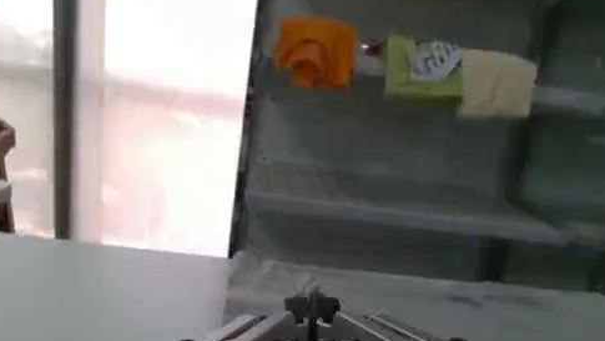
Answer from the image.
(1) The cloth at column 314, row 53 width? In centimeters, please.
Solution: ~18.0 cm
